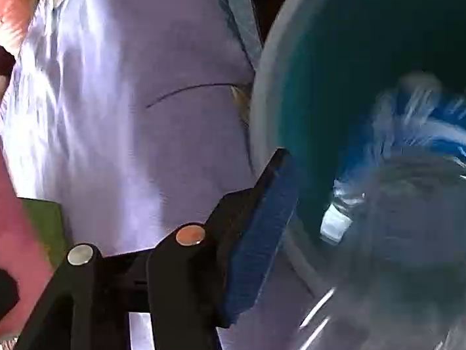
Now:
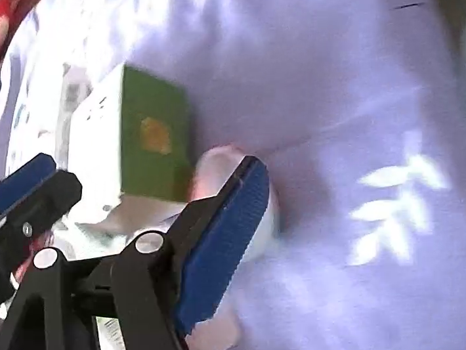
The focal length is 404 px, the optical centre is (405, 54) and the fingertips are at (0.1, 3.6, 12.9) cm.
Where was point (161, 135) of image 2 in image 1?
[44, 256]
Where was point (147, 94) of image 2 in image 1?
[34, 220]
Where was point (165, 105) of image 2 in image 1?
[46, 227]
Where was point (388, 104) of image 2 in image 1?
[143, 219]
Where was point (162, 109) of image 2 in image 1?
[43, 232]
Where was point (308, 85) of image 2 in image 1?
[108, 199]
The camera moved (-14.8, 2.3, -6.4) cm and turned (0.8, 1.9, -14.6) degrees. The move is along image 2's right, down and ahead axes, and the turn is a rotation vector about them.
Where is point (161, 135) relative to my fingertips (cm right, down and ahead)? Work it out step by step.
Same point in image 1: (44, 256)
Lens distortion: too large to triangulate
Depth by eye ~ 23.8 cm
Right of the camera ~ -16.8 cm
Down from the camera ~ 5.6 cm
Offset = (right, down, depth) - fingertips = (-16.8, 5.6, 23.8) - (0.1, 3.6, 12.9) = (-16.9, 2.0, 10.9) cm
Between the fingers? no
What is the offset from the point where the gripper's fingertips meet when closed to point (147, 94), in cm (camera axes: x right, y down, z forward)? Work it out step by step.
Same point in image 1: (34, 220)
Lens distortion: too large to triangulate
Depth by eye ~ 23.9 cm
Right of the camera ~ -18.0 cm
Down from the camera ~ 2.8 cm
Offset = (right, down, depth) - fingertips = (-18.0, 2.8, 23.9) - (0.1, 3.6, 12.9) = (-18.1, -0.8, 11.0) cm
Between the fingers? no
